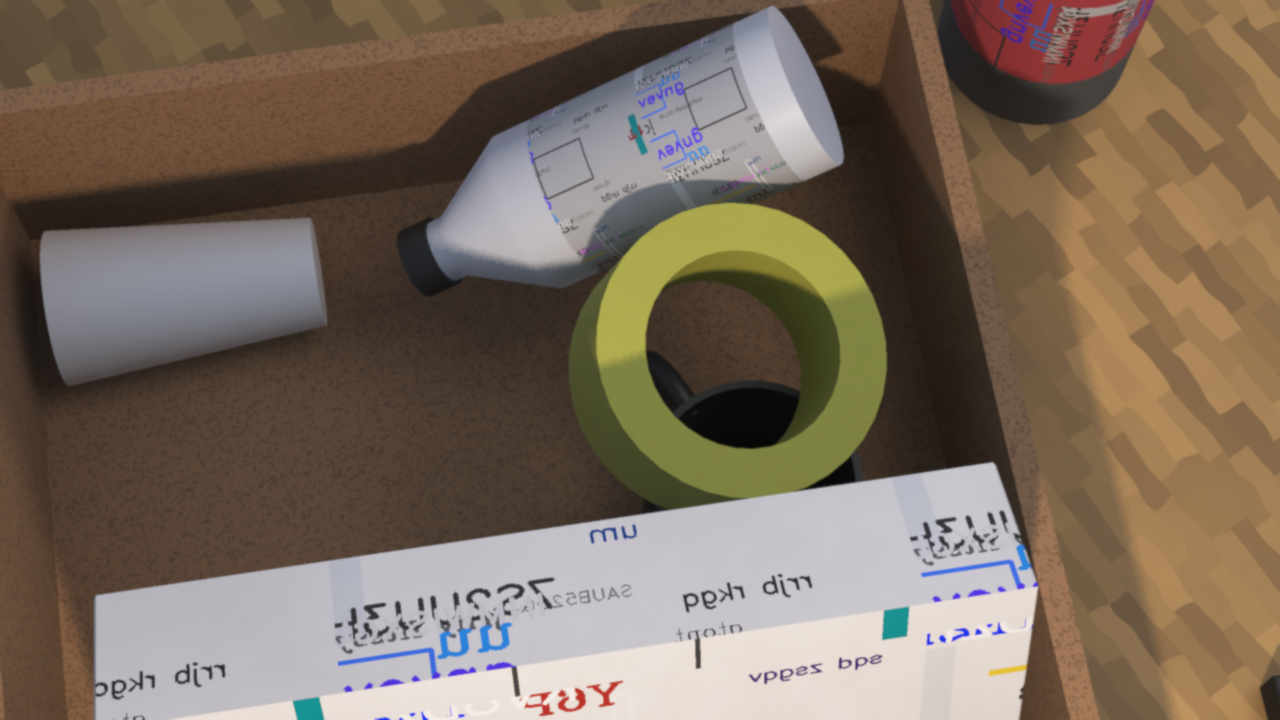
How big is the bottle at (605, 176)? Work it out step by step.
True size: about 18.2 cm
Opposite edges: (405, 269), (818, 79)
Size in the image = sqrt((818 - 405)^2 + (269 - 79)^2) = 455 px
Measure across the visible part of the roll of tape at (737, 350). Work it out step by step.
True size: about 12.0 cm
Opposite edges: (569, 375), (882, 329)
Size in the image = sqrt((882 - 569)^2 + (375 - 329)^2) = 316 px
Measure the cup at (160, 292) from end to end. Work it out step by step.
True size: about 11.3 cm
Opposite edges: (45, 310), (320, 268)
Size in the image = sqrt((320 - 45)^2 + (310 - 268)^2) = 278 px
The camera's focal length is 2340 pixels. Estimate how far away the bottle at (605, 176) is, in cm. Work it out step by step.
Distance from the camera = focal length * true size / size in the image = 2340 * 18.2 / 455 = 93.6 cm
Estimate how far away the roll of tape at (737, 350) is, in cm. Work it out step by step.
Distance from the camera = focal length * true size / size in the image = 2340 * 12.0 / 316 = 88.9 cm
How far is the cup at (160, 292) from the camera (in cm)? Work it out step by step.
Distance from the camera = focal length * true size / size in the image = 2340 * 11.3 / 278 = 95.1 cm
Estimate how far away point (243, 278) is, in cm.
96.9
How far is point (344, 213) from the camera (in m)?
1.043
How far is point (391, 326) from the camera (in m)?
1.024
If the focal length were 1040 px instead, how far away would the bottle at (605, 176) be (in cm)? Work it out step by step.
Distance from the camera = focal length * true size / size in the image = 1040 * 18.2 / 455 = 41.6 cm
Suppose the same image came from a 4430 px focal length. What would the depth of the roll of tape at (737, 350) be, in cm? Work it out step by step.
Distance from the camera = focal length * true size / size in the image = 4430 * 12.0 / 316 = 168.2 cm
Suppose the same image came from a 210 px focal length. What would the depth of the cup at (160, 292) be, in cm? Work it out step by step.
Distance from the camera = focal length * true size / size in the image = 210 * 11.3 / 278 = 8.5 cm
